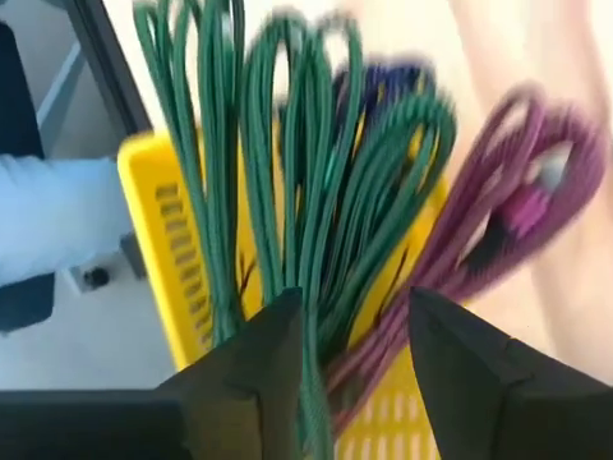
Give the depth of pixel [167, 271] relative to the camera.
0.16m
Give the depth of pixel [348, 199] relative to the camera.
0.12m
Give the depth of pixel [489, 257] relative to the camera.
0.11m
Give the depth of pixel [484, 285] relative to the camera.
0.12m
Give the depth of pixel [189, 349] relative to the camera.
0.16m
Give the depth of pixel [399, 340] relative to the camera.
0.14m
